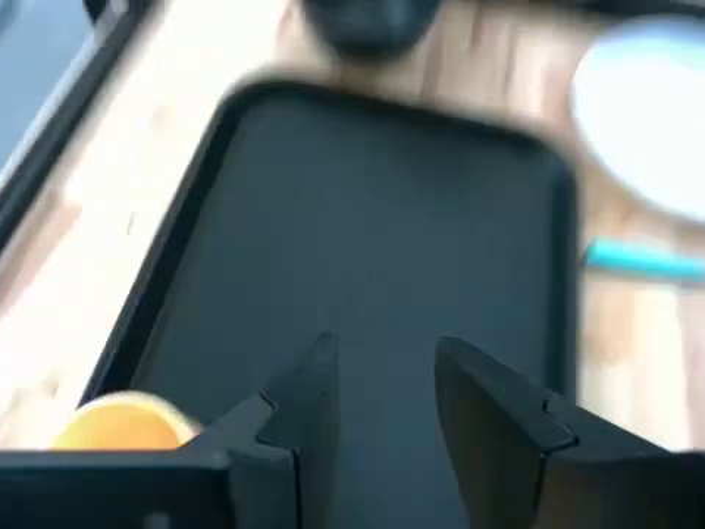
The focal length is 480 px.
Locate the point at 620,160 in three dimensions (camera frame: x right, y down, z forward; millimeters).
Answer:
(281, -109, 501)

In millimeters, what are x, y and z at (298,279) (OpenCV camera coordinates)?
(-46, 13, 407)

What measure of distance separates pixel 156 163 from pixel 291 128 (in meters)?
0.135

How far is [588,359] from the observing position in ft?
1.311

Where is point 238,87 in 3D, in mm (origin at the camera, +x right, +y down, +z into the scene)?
(-114, -177, 474)

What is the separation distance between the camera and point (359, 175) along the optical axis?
1.508 feet

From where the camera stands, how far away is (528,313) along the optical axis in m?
0.410

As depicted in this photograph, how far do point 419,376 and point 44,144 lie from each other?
15.58 inches

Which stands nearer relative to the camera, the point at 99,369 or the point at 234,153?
the point at 99,369

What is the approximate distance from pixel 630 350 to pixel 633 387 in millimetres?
32

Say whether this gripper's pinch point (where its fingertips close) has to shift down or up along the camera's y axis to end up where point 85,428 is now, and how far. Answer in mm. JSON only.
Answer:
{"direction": "down", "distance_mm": 73}

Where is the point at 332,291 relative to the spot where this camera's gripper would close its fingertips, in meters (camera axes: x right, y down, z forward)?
(-0.025, 0.003, 0.295)

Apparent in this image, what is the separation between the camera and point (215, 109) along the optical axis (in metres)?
0.466

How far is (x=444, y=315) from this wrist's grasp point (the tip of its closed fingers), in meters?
0.303

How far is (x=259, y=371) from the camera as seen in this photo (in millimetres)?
370

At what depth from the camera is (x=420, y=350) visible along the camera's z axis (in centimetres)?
38.8

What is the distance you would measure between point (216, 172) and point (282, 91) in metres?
0.111

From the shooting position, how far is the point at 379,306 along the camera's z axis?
0.402m

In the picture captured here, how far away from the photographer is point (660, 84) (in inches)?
21.95

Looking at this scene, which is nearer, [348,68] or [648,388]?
[648,388]

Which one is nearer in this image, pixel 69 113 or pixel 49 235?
pixel 49 235

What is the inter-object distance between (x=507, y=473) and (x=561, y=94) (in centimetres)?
55.9

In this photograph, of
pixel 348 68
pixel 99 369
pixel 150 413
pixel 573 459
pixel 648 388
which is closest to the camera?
pixel 573 459

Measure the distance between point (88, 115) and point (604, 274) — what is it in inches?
20.48

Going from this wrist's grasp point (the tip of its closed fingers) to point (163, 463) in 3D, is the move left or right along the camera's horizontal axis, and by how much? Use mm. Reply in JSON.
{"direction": "left", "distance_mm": 22}

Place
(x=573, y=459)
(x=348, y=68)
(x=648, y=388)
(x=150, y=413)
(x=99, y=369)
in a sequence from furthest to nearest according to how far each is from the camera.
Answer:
1. (x=348, y=68)
2. (x=648, y=388)
3. (x=99, y=369)
4. (x=150, y=413)
5. (x=573, y=459)

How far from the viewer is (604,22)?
594 mm
